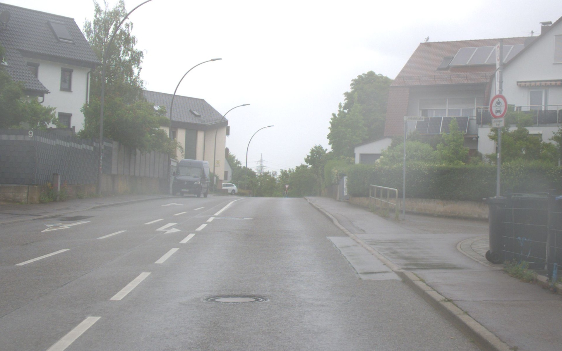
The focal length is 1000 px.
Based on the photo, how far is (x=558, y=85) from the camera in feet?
184

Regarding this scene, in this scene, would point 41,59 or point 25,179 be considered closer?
point 25,179

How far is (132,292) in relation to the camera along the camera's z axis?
1207cm

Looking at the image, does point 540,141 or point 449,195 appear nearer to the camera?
point 449,195

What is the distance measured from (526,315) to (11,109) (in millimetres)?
31220

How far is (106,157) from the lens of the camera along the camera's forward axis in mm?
48728

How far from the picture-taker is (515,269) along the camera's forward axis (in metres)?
13.8

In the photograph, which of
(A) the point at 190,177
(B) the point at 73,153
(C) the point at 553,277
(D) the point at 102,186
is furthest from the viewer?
(A) the point at 190,177

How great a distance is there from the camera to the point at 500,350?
804cm

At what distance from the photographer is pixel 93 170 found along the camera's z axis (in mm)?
45849

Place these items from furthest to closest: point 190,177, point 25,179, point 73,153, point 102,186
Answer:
point 190,177
point 102,186
point 73,153
point 25,179

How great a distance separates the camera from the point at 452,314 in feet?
33.9

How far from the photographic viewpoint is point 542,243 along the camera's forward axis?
12702 mm

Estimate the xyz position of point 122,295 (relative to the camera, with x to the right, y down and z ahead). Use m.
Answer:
(-1.87, 1.46, 11.92)

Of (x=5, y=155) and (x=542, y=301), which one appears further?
(x=5, y=155)

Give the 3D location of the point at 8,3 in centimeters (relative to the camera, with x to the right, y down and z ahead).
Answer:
(-1603, -993, 5940)

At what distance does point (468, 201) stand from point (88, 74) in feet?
100

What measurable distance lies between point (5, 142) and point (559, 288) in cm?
2919

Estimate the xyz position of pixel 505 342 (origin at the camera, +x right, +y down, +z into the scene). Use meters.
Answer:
(1.89, 1.42, 8.37)

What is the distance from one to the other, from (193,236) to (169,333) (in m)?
13.0

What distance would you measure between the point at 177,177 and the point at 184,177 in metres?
3.27

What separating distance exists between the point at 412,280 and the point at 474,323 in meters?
3.93

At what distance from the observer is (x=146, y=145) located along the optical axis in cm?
5792
